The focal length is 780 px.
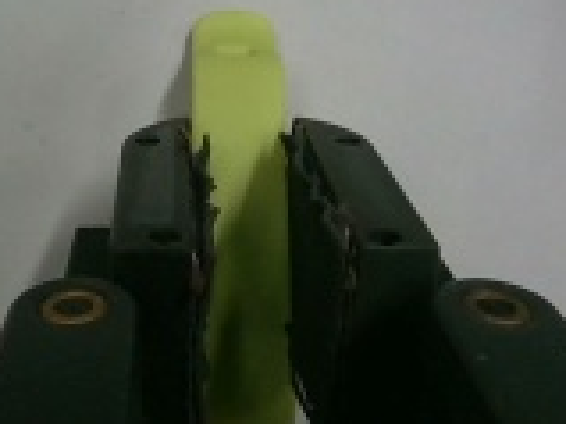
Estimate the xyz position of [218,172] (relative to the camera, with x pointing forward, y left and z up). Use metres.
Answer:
(0.091, 0.008, 0.005)

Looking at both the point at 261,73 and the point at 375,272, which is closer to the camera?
the point at 375,272

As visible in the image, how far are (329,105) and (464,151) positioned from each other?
22 millimetres

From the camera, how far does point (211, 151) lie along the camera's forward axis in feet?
0.303

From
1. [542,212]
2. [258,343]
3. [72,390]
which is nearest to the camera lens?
[72,390]

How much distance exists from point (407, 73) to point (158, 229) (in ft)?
0.225

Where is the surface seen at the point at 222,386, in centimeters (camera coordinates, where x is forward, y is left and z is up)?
(8.5, 0.7, -1.9)

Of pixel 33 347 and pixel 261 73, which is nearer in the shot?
pixel 33 347

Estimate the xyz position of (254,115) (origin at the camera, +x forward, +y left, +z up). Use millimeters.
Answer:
(95, 4, 12)

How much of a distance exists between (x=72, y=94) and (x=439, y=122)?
0.192ft

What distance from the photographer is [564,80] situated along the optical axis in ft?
0.445

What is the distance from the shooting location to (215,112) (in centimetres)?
9.5

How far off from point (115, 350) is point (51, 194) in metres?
0.054

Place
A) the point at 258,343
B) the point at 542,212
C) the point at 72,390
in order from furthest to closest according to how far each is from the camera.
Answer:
1. the point at 542,212
2. the point at 258,343
3. the point at 72,390

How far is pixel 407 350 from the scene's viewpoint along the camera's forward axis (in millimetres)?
76

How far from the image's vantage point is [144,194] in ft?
0.266

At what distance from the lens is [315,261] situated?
0.269 feet

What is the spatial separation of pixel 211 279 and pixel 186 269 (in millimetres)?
12

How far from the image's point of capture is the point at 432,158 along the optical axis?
0.125m

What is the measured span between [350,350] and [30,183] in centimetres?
5.8

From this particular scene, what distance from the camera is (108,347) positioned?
6.3cm

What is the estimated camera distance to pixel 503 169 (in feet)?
0.416

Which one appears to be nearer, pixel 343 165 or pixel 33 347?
pixel 33 347
